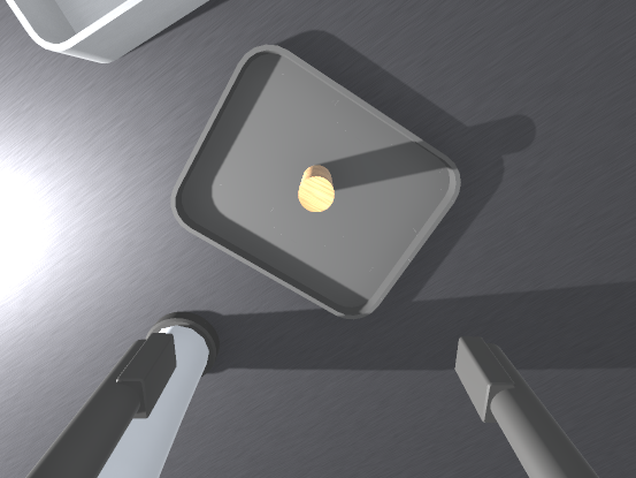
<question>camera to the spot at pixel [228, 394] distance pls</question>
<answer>Approx. 20.9 inches.</answer>
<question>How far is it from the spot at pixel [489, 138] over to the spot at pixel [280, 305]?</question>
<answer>Approx. 12.3 inches.</answer>
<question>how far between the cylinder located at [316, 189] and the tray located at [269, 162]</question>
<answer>Approx. 4.2 inches.</answer>
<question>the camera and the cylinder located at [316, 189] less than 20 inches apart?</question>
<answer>Yes.</answer>
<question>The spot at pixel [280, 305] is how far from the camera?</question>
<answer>Approx. 19.3 inches.</answer>
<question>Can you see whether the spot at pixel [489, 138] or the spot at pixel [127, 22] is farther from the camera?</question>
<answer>The spot at pixel [489, 138].</answer>
